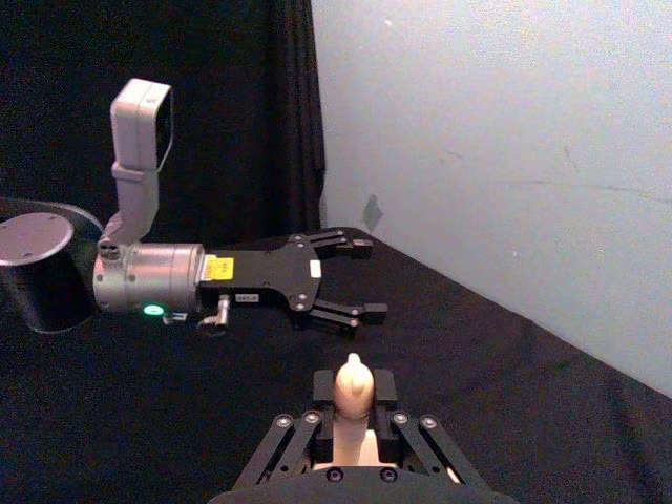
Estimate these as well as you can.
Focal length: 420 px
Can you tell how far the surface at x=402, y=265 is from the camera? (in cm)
67.8 centimetres
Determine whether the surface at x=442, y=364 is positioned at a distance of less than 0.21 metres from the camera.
no
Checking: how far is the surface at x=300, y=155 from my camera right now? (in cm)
93.2 centimetres
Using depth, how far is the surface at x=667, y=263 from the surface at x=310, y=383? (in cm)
34.4 centimetres
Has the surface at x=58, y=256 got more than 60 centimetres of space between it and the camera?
no
